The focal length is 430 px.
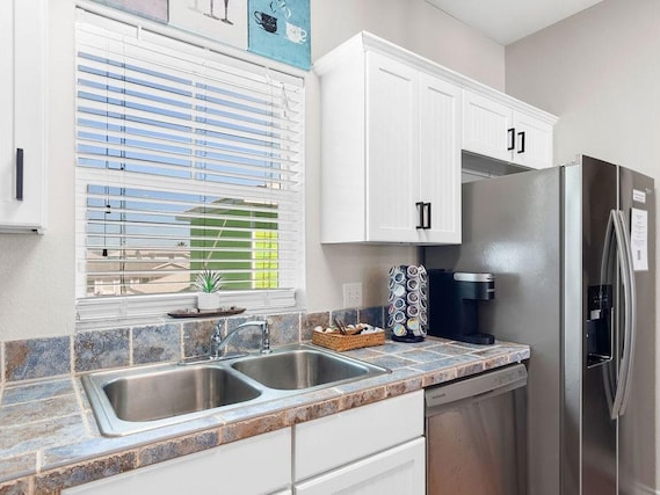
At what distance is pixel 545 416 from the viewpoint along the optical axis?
175 centimetres

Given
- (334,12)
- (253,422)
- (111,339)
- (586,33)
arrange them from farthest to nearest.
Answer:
(586,33) → (334,12) → (111,339) → (253,422)

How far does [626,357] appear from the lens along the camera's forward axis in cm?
188

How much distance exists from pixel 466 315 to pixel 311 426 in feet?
3.47

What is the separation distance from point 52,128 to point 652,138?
9.09 feet

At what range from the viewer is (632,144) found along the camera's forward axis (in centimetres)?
236

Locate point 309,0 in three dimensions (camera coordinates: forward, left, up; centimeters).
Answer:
(198, 10, 114)

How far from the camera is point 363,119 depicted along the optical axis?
177 cm

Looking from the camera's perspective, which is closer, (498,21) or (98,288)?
(98,288)

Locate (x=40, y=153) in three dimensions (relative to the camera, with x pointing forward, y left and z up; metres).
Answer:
(1.05, 0.71, 0.23)

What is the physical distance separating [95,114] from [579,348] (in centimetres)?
201

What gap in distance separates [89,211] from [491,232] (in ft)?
5.49

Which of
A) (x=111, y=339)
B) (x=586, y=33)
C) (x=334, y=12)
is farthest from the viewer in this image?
(x=586, y=33)

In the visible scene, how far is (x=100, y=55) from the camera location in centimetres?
151

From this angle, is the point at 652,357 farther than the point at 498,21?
No

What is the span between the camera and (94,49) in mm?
1500

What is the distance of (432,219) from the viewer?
196cm

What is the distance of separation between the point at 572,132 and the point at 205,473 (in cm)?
270

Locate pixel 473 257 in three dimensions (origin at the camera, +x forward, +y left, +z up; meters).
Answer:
(2.07, -0.70, -0.05)

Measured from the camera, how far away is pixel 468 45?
2.75 meters

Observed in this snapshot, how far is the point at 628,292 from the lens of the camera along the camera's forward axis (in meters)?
1.86

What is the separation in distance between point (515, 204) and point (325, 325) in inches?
39.9

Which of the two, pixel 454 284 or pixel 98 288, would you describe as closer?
pixel 98 288
